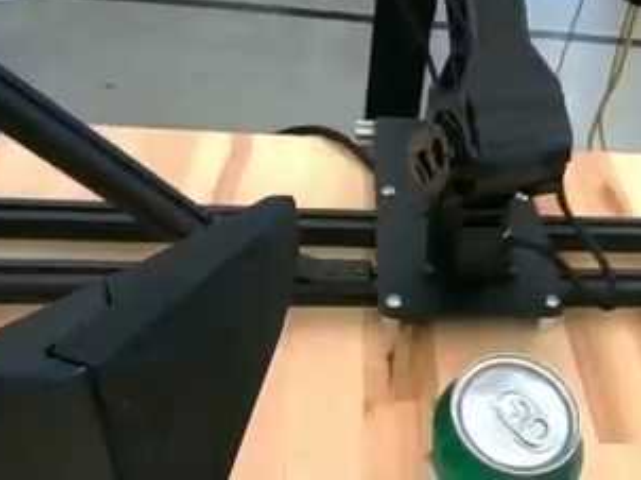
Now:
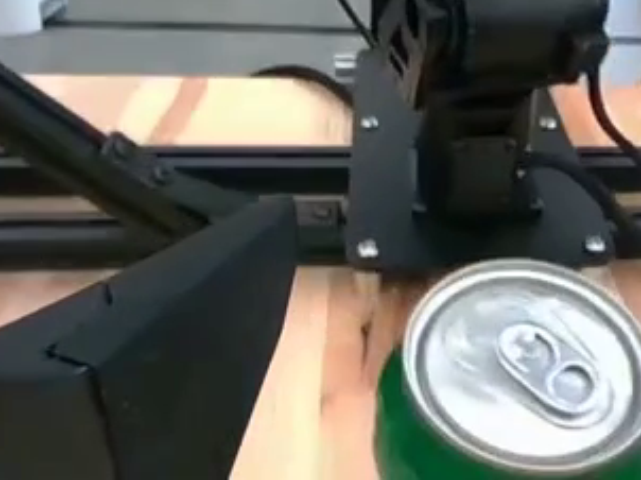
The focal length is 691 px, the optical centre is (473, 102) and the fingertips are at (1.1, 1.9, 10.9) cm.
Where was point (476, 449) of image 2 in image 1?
[489, 461]
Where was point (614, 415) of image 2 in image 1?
[557, 445]
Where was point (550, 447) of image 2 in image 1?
[525, 461]
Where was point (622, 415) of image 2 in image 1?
[562, 445]
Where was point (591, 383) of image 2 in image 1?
[547, 428]
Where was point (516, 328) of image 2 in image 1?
[509, 395]
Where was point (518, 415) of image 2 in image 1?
[510, 444]
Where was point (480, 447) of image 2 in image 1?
[491, 460]
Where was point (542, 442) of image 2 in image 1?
[521, 459]
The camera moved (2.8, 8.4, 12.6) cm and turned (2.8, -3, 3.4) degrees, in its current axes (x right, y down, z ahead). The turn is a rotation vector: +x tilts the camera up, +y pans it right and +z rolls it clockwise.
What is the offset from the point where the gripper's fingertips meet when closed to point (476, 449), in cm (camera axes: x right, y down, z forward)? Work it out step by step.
In image 1: (489, 461)
Lens distortion: small
Corrected for the turn = (489, 461) rotated by (-2.8, 3, -3.4) degrees = (549, 504)
Disparity in x = 549 - 476 = 73 px
Pixels from centre = 549 - 473 = 76 px
Depth = (focal length × move right - pixels from centre × move ahead) / disparity = (691 × 2.8 - 76 × 12.6) / 73 = (1934.8 - 957.6) / 73 = 977.2 / 73 = 13.4 cm
Right of the camera = (x - centre x) × depth / focal length = (476 - 473) × 13.4 / 691 = 0.1 cm
Down from the camera = (y - centre y) × depth / focal length = (449 - 102) × 13.4 / 691 = 6.7 cm
Offset = (right, down, depth) - fingertips = (0.1, 6.7, 13.4) - (1.1, 1.9, 10.9) = (-1.0, 4.8, 2.5) cm
Between the fingers? no
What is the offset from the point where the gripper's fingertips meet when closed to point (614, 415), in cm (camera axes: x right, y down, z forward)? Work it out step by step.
In image 1: (557, 445)
Lens distortion: small
Corrected for the turn = (557, 445) rotated by (-2.8, 3, -3.4) degrees = (619, 484)
Disparity in y = 484 - 415 = 69 px
Pixels from centre = 484 - 102 = 382 px
Depth = (focal length × move down - pixels from centre × move ahead) / disparity = (691 × 8.4 - 382 × 12.6) / 69 = (5804.4 - 4813.2) / 69 = 991.2 / 69 = 14.4 cm
Right of the camera = (x - centre x) × depth / focal length = (614 - 473) × 14.4 / 691 = 2.9 cm
Down from the camera = (y - centre y) × depth / focal length = (415 - 102) × 14.4 / 691 = 6.5 cm
Offset = (right, down, depth) - fingertips = (2.9, 6.5, 14.4) - (1.1, 1.9, 10.9) = (1.8, 4.6, 3.5) cm
Between the fingers? no
